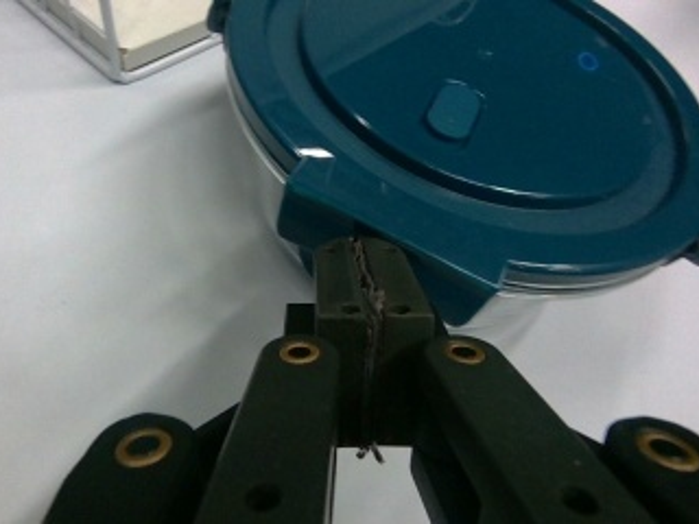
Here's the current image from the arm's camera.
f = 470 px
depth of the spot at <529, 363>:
16.9 cm
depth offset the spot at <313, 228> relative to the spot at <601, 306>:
-9.5 cm
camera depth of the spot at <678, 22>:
35.1 cm
